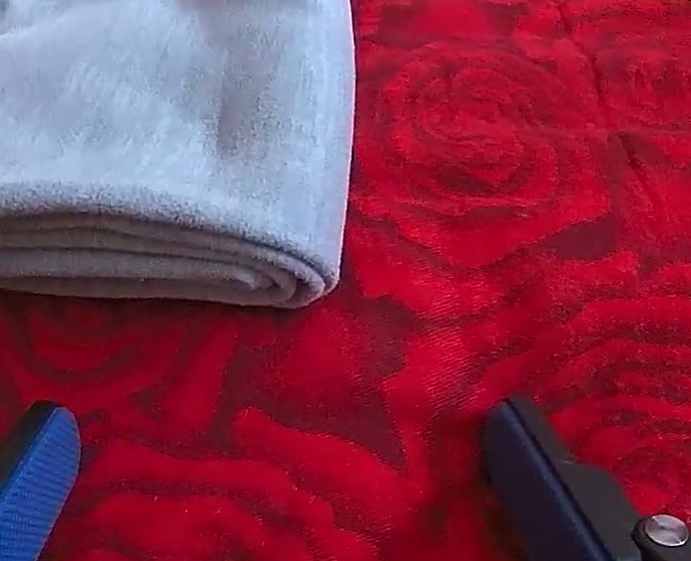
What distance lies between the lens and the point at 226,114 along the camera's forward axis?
0.129 m

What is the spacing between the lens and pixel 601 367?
0.115 m

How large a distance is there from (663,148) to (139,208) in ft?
0.428

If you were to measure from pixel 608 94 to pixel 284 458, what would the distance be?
0.131 m

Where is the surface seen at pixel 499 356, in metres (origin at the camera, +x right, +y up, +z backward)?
(0.030, -0.015, -0.118)

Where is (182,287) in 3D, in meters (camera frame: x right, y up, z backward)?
(-0.033, -0.002, -0.122)

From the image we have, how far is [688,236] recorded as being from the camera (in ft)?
0.428

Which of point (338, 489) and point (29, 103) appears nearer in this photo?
point (338, 489)

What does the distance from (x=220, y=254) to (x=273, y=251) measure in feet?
0.033

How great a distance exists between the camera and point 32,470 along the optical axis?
8.5cm

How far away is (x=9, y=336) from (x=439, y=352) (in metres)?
0.095

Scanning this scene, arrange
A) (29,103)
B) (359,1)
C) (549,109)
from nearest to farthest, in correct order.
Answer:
1. (29,103)
2. (549,109)
3. (359,1)

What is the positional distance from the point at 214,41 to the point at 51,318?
0.077 meters

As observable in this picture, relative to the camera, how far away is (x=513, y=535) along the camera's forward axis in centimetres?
9.9

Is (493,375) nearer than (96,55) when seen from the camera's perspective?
Yes

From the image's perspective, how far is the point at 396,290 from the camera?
0.419 ft

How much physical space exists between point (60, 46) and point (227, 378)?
97 mm

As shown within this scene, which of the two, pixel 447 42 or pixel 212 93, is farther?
pixel 447 42

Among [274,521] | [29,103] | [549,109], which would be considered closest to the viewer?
[274,521]

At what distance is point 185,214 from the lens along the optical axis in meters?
0.108

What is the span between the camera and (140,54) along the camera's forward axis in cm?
13.9

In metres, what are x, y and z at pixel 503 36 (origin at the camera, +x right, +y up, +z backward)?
(0.050, 0.074, -0.178)

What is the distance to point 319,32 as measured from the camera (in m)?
0.138
